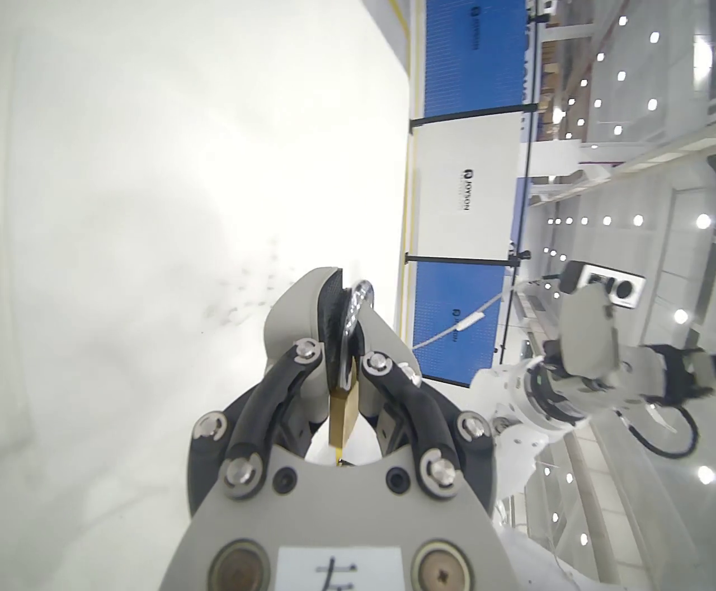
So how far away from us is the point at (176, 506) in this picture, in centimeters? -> 18.3 cm
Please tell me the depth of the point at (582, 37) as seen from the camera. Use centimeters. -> 379.7 cm
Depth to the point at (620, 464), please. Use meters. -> 4.089 m
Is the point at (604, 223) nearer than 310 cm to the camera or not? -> no
